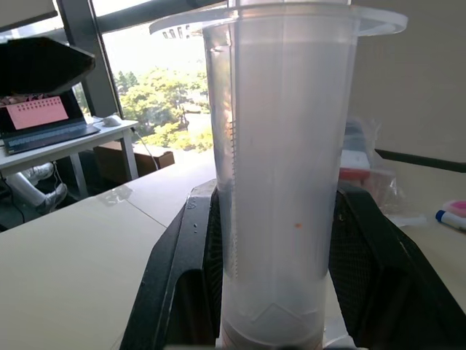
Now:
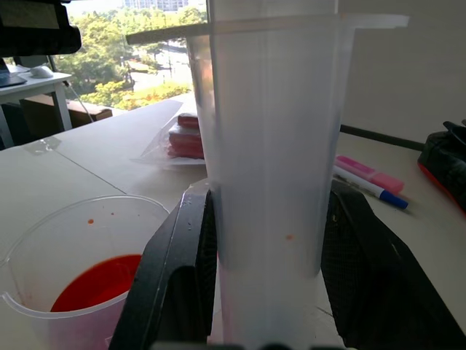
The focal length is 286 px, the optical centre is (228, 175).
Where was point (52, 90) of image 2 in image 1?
[120, 137]
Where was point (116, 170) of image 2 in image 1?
hidden
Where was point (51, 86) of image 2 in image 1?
[120, 133]
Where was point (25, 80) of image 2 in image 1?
[98, 129]
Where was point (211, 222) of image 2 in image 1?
on the gripper
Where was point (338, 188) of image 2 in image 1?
on the gripper
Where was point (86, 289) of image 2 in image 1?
out of view
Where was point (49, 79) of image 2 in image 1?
[119, 126]
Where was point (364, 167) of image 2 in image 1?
out of view
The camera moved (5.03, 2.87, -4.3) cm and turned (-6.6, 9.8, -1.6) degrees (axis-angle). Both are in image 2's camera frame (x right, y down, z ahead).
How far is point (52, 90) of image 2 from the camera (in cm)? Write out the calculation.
Same point in image 1: (120, 137)
Lens distortion: small
With the camera's turn undone = (120, 137) rotated by (6.6, -9.8, 1.6) degrees = (58, 94)
Disparity in x = 58 - 52 = 6 px, too small to triangulate
Depth ≈ 106.9 cm
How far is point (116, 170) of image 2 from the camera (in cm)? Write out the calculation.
Same point in image 1: hidden, so can't triangulate
Depth ≈ 48.3 cm
